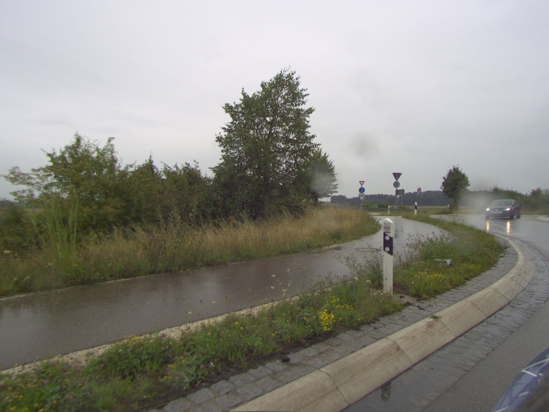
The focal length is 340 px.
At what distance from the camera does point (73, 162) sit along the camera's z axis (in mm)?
10289

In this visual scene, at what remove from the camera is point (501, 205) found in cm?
2581

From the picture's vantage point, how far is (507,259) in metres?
7.66

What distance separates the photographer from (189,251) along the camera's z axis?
22.0ft

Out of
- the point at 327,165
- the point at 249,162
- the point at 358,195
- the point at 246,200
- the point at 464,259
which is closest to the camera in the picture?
the point at 464,259

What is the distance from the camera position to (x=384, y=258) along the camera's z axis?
7346 mm

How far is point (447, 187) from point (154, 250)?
154 feet

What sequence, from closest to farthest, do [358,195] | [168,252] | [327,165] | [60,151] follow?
1. [168,252]
2. [60,151]
3. [327,165]
4. [358,195]

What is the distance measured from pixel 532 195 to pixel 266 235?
53542mm

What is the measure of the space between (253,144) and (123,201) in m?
4.66

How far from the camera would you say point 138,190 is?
11.7 metres

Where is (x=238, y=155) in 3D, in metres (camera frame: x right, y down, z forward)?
(-1.49, -2.02, 13.97)

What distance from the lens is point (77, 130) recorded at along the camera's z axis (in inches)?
406

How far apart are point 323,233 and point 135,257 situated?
584 centimetres

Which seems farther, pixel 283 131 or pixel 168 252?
pixel 283 131

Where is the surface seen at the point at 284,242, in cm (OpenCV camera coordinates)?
(24, 87, 841)

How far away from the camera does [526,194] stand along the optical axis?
163 ft

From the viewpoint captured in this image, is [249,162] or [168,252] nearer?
[168,252]

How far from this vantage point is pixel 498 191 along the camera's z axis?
46697 millimetres

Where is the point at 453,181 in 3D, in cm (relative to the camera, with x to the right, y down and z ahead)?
(2313, -313, 4524)

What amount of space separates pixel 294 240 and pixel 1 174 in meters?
9.31

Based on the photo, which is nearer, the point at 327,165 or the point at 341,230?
the point at 341,230

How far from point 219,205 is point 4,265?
27.0 ft
